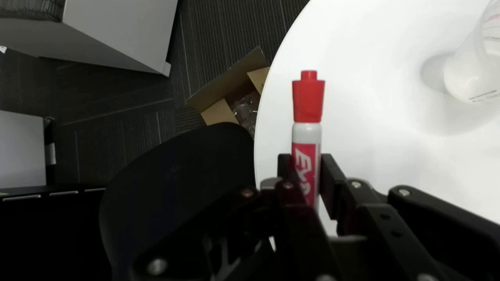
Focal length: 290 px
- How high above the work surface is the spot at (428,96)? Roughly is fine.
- 0 mm
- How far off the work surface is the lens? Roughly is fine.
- 365 mm
